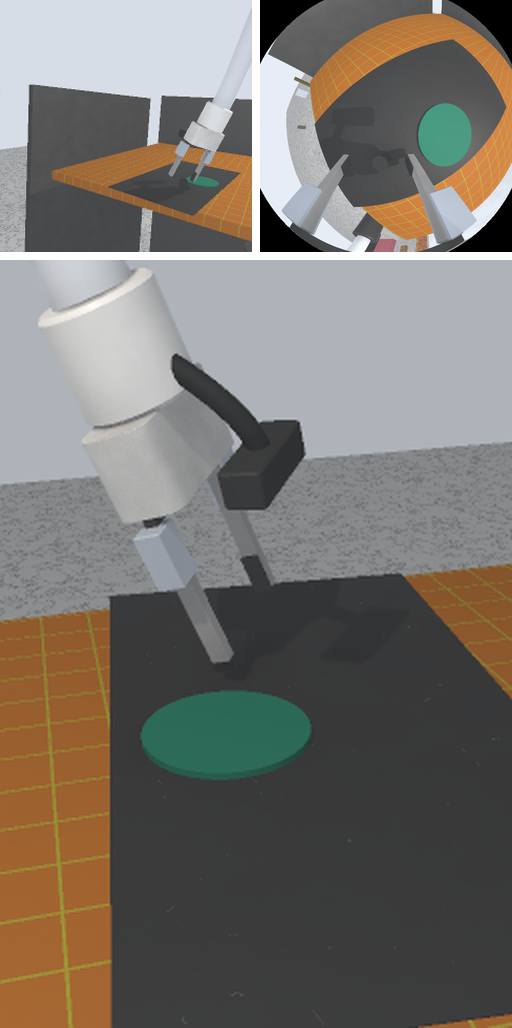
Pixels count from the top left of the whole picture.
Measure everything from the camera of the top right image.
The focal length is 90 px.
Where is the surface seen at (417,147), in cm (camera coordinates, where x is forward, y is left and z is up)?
(12.0, -4.7, -3.1)

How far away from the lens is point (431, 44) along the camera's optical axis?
0.123 metres

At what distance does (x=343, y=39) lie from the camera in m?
0.220

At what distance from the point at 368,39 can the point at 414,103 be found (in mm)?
264

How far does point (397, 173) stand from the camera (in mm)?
124

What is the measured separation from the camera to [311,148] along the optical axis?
4.741ft

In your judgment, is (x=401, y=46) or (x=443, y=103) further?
(x=401, y=46)

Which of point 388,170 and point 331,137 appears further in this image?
point 331,137

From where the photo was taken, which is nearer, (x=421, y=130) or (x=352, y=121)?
(x=421, y=130)

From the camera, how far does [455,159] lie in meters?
0.098

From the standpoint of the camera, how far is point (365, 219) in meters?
0.178

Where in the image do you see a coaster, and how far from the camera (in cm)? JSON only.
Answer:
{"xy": [444, 134], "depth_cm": 10.8}

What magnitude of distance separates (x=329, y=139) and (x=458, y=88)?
0.281m

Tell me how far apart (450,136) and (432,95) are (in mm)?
70

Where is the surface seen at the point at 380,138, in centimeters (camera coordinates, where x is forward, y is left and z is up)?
(13.6, 0.9, -1.9)

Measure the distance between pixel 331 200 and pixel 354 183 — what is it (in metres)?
2.292

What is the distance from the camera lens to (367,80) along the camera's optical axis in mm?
153

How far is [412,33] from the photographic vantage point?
13.9cm
